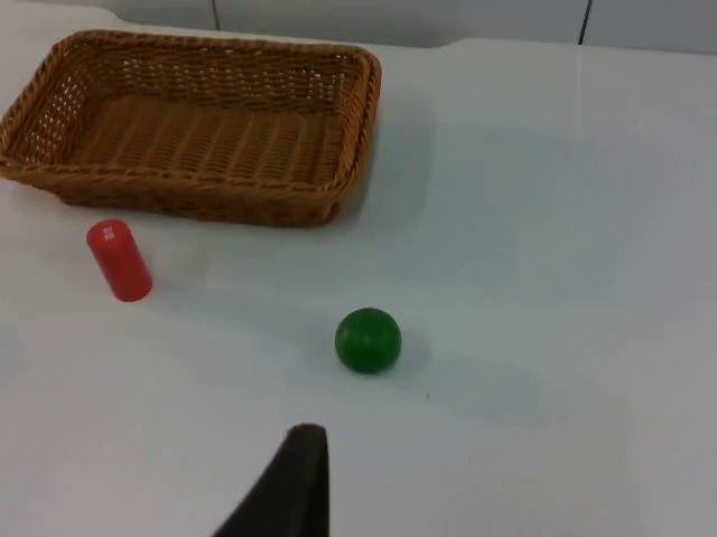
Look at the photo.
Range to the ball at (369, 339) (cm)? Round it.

44

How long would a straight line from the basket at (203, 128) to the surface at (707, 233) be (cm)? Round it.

43

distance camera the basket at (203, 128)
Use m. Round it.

0.63

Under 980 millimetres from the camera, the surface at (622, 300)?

yes

